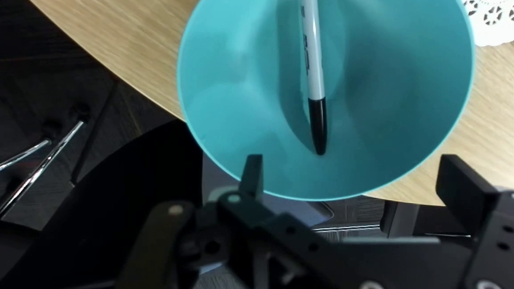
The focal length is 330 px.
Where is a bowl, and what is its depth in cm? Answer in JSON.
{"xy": [397, 38], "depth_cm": 20.2}
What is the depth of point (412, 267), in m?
0.086
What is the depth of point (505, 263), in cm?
7.7
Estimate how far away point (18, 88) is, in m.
1.088
